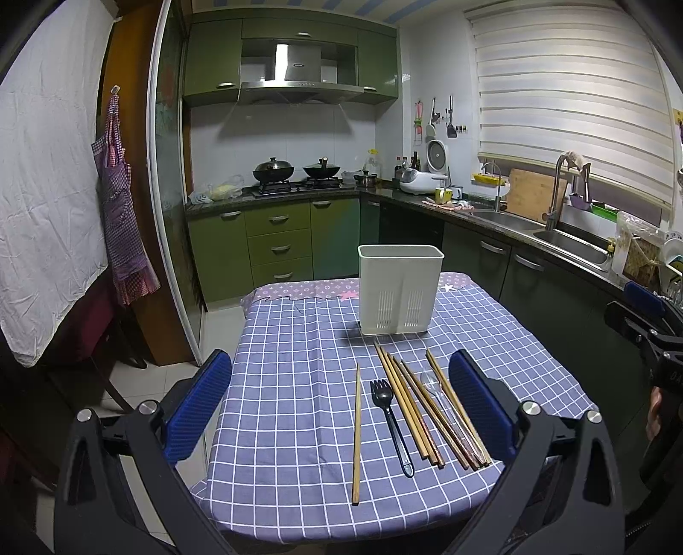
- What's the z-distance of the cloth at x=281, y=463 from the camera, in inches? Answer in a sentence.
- From the viewpoint of this photo, the cloth at x=281, y=463 is 10.0 inches away.
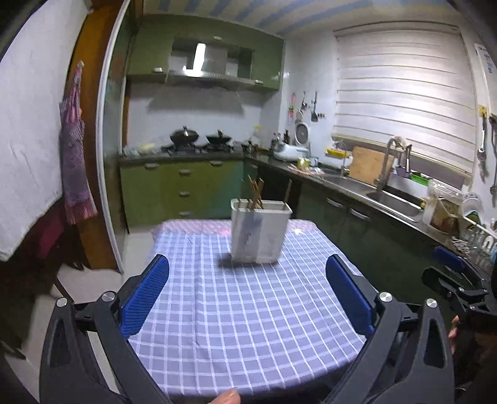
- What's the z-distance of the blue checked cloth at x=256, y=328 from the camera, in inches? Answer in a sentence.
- From the viewpoint of this photo, the blue checked cloth at x=256, y=328 is 12.2 inches away.
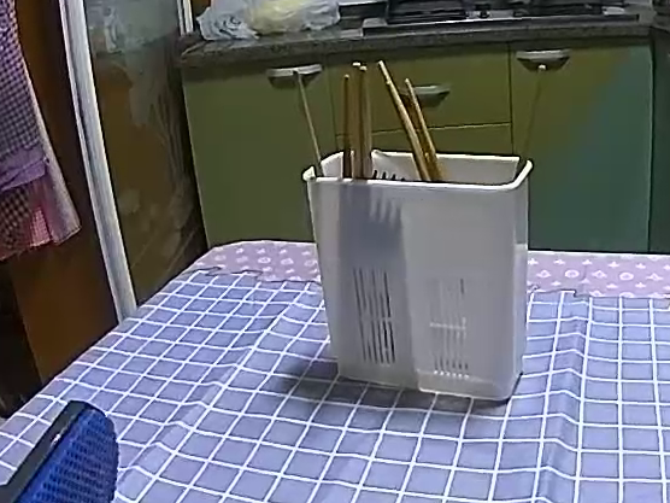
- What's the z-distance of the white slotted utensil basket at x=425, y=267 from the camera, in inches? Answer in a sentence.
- From the viewpoint of this photo, the white slotted utensil basket at x=425, y=267 is 18.8 inches away.
